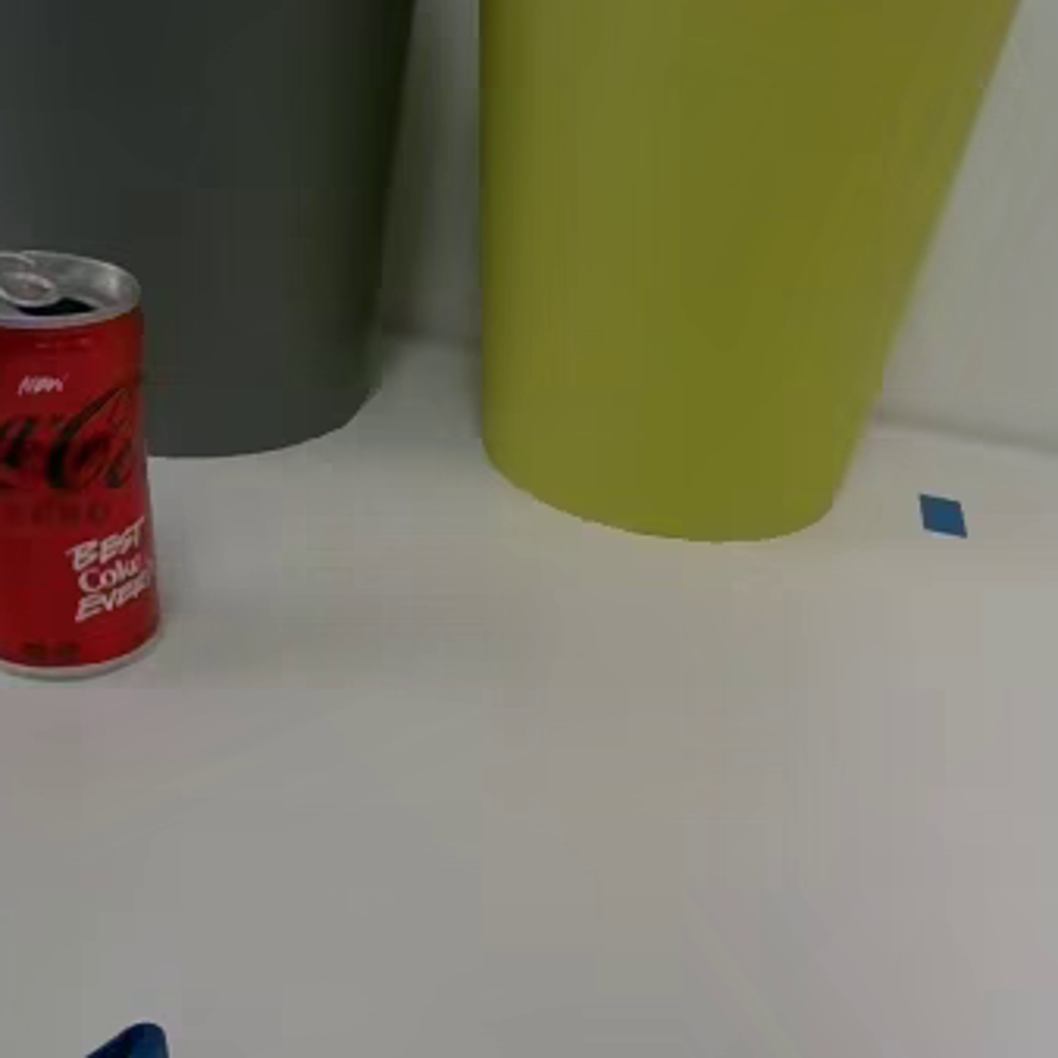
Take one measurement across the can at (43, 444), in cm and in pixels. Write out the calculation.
Actual span: about 11.2 cm
Endpoints: (22, 252), (69, 675)
Span in pixels = sqrt((69 - 22)^2 + (675 - 252)^2) = 426 px
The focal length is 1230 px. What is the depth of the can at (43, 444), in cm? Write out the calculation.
Distance from the camera = focal length * actual span / span in pixels = 1230 * 11.2 / 426 = 32.3 cm
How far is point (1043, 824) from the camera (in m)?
0.36
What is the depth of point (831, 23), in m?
0.37
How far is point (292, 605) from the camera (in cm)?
39.7
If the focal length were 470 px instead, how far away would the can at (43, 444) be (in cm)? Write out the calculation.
Distance from the camera = focal length * actual span / span in pixels = 470 * 11.2 / 426 = 12.4 cm
